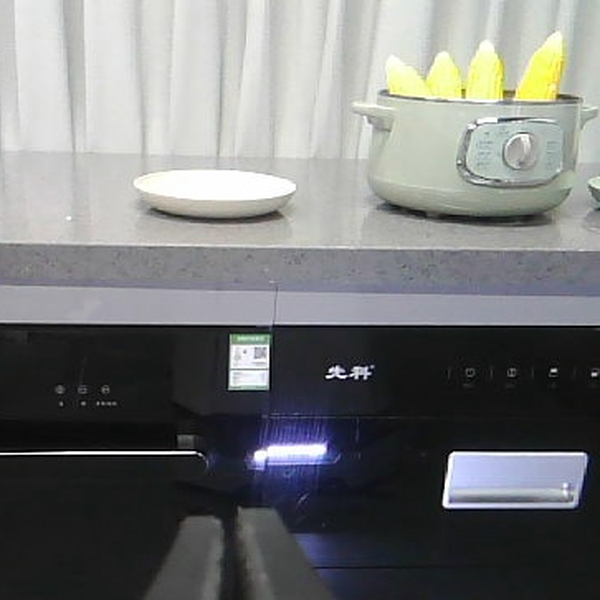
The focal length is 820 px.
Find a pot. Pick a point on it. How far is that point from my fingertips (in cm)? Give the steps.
Where the fingertips would meet: pixel (227, 567), depth ≈ 12.0 cm
Pot: pixel (476, 157), depth ≈ 91.0 cm
Forward = object depth - fingertip depth = 91.0 - 12.0 = 79.0 cm
Right of the fingertips ≈ 27.7 cm
Down from the fingertips ≈ -25.7 cm
Distance = sqrt(forward^2 + right^2 + down^2) = sqrt(79.0^2 + 27.7^2 + (-25.7)^2) = 87.6 cm
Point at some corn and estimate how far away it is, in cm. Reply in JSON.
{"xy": [546, 66], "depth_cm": 101.1}
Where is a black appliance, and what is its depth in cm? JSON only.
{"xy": [516, 500], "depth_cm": 98.5}
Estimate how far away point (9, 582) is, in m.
0.973
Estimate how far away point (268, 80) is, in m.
1.393
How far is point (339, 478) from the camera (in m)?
0.958
